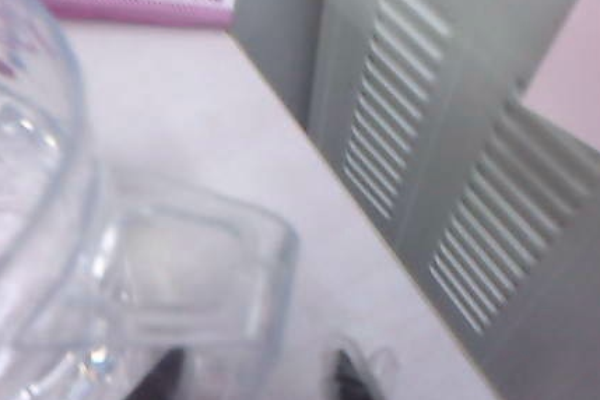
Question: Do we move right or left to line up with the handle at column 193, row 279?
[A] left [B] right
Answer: A

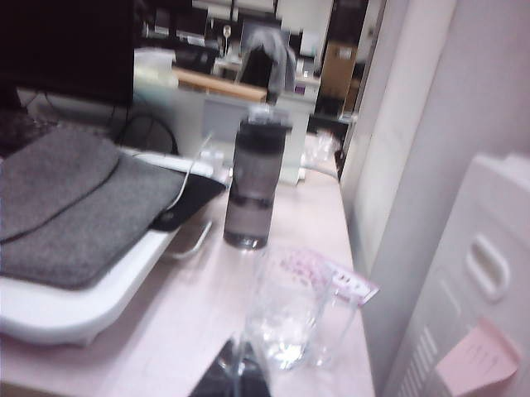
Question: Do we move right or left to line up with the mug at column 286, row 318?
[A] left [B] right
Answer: B

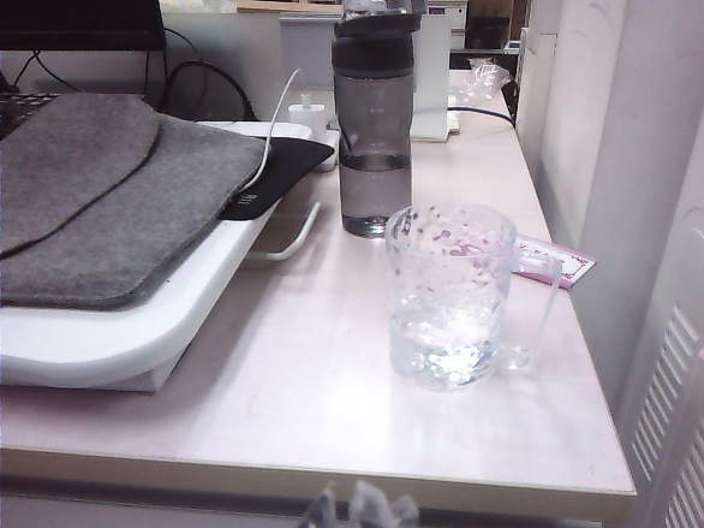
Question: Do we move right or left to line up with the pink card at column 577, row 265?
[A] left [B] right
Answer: B

